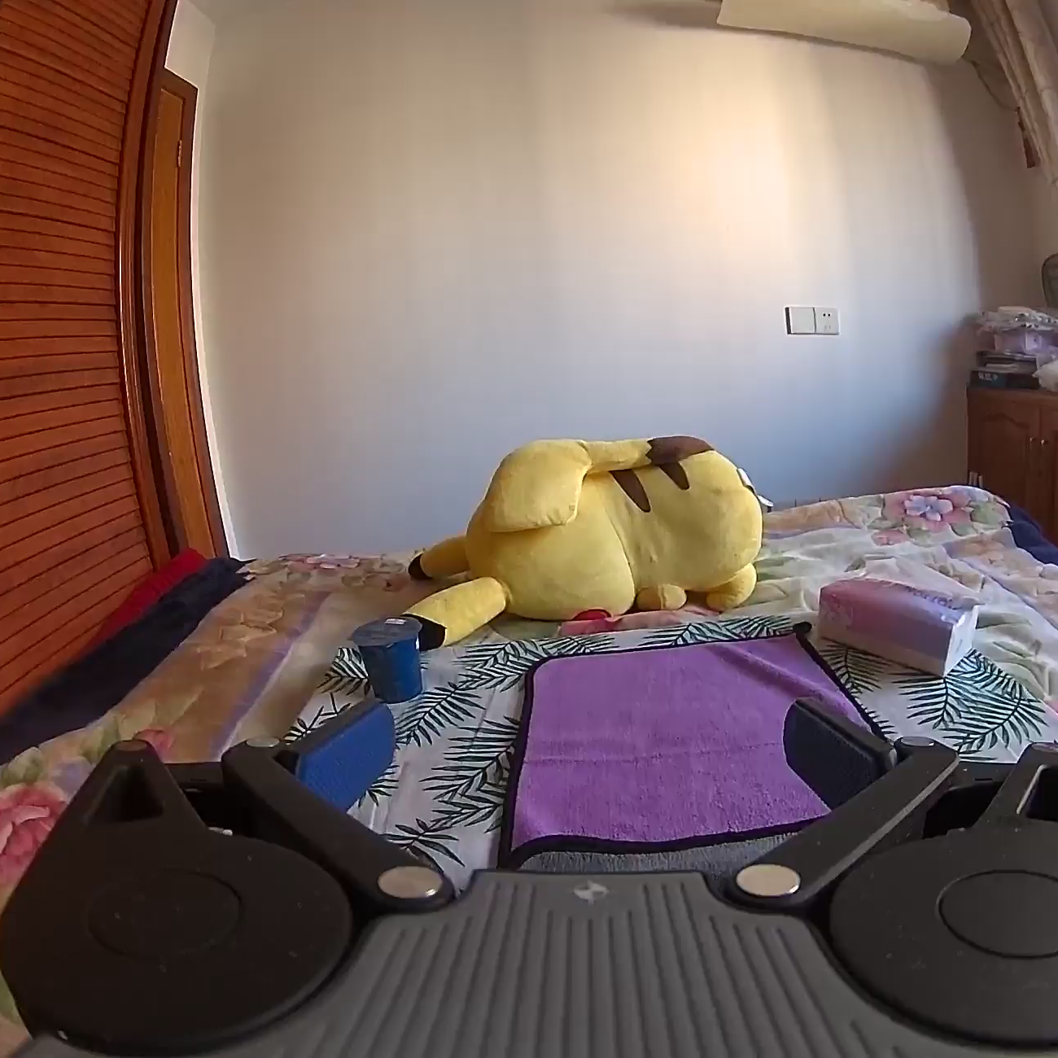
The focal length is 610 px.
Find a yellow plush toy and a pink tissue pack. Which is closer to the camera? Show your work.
Yellow plush toy: at (576, 526), depth ≈ 72.7 cm
Pink tissue pack: at (924, 630), depth ≈ 50.4 cm
Depths: 50.4 < 72.7
Answer: pink tissue pack
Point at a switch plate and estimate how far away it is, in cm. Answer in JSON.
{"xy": [797, 313], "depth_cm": 163.2}
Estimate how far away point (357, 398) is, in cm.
166.1
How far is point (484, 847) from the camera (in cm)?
34.8
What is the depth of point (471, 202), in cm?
150.1
